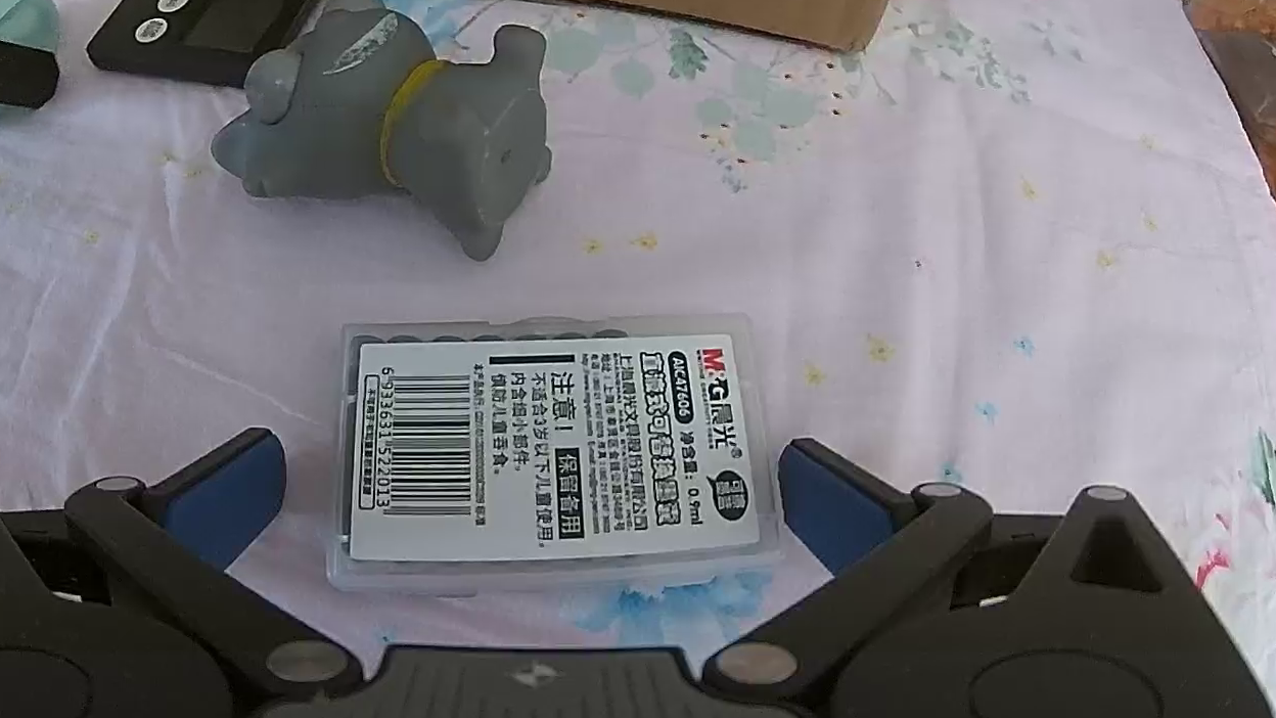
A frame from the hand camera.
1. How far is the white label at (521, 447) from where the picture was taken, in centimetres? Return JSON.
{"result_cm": 14.3}
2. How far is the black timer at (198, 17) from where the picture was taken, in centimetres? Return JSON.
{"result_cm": 21.0}
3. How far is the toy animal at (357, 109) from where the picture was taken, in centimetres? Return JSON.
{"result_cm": 15.5}
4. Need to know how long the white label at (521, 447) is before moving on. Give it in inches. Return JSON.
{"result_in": 3.0}
